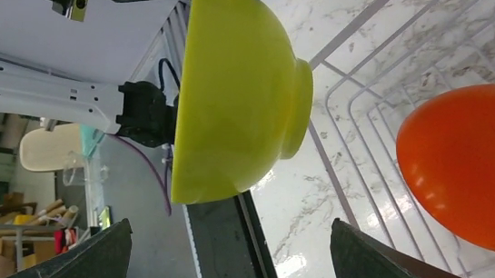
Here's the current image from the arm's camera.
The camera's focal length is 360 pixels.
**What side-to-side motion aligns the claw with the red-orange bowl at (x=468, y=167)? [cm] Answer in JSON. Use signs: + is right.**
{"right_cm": 12.9}

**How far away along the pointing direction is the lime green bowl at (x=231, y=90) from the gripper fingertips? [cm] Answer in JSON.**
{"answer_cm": 3.5}

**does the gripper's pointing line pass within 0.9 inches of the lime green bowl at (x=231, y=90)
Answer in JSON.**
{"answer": false}

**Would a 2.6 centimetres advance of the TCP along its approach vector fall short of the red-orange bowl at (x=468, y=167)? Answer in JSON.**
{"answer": true}

